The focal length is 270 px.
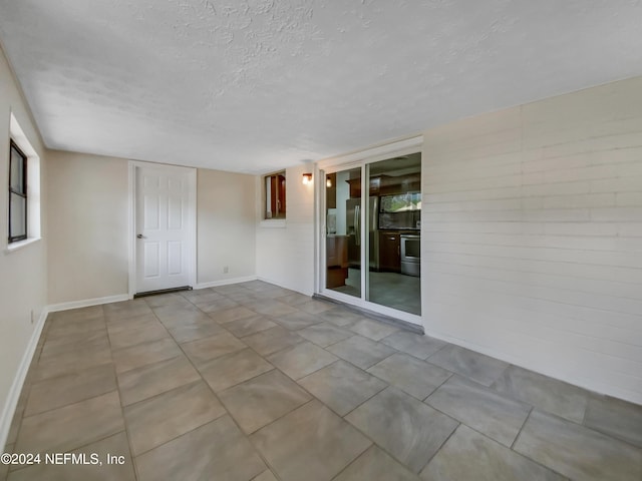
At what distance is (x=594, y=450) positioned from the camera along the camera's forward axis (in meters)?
1.50

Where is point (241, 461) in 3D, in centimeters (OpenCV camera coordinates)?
(-41, 115, 142)

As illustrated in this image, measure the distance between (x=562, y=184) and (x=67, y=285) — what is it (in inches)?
232

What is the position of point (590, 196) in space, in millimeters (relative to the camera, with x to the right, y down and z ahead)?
(2013, -326, 2037)

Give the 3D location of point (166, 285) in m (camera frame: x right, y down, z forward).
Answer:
(-2.74, 0.79, 4.82)

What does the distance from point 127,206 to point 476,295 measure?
4.98 metres

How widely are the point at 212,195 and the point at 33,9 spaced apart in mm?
3973

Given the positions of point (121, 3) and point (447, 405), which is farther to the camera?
point (447, 405)

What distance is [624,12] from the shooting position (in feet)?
4.32

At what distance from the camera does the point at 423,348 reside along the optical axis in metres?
2.71

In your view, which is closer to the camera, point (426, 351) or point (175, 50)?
point (175, 50)

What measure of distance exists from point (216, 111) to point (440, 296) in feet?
9.46

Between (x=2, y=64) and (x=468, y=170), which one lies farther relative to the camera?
(x=468, y=170)

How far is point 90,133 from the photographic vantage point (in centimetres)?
311

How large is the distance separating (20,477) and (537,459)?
8.50 ft

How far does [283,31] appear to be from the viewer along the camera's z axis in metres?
1.46

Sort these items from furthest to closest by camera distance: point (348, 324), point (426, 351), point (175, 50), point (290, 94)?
point (348, 324)
point (426, 351)
point (290, 94)
point (175, 50)

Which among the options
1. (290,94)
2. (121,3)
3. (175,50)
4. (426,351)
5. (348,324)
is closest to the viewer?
(121,3)

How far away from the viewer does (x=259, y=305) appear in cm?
409

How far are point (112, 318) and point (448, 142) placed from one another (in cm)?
452

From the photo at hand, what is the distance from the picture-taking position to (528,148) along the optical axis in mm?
2311

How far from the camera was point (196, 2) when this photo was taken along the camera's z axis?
1269mm

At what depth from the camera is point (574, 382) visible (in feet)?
6.91
